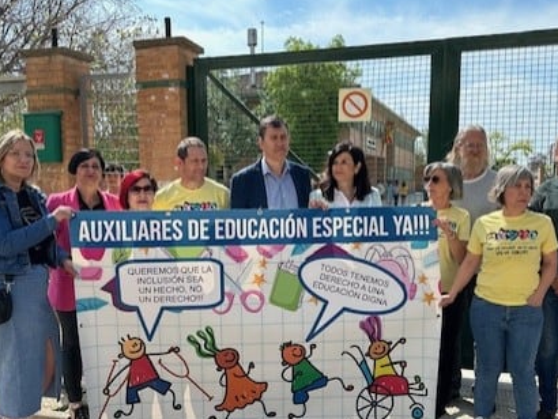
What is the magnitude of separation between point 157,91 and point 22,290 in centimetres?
269

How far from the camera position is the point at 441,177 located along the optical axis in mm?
3895

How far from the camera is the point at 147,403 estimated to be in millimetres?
3796

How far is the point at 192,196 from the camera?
4089 millimetres

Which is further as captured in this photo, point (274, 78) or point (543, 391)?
point (274, 78)

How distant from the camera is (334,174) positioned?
4050mm

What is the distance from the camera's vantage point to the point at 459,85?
494cm

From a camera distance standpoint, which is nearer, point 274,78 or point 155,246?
point 155,246

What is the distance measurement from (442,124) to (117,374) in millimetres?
3107

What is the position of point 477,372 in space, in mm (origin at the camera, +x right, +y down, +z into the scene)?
(1258, 1033, 3838)

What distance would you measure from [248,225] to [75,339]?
4.72 ft

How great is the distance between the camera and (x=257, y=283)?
12.5 ft

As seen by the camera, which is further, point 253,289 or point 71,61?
point 71,61

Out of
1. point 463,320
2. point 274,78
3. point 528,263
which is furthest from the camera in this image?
point 274,78

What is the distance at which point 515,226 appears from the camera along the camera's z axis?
3.61m

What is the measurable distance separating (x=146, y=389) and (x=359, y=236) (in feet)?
5.42

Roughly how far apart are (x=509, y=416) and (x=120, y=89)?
467 cm

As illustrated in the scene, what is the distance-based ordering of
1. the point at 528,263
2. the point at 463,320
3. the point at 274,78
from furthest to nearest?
the point at 274,78, the point at 463,320, the point at 528,263

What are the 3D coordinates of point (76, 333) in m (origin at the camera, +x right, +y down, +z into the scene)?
(-1.35, 0.84, 4.06)

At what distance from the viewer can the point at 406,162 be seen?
4872mm

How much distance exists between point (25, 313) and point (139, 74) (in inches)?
114

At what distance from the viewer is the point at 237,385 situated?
12.5 feet

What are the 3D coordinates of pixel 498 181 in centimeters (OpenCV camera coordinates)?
(130, -16, 365)
